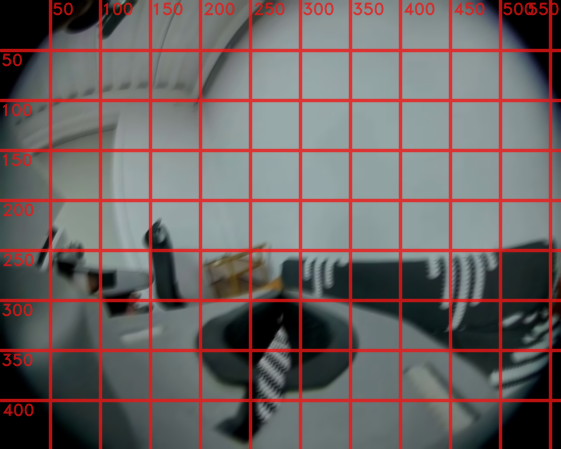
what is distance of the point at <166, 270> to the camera 62.2 cm
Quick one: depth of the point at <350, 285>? 48.8 cm
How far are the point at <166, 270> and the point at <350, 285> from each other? 99.2 cm
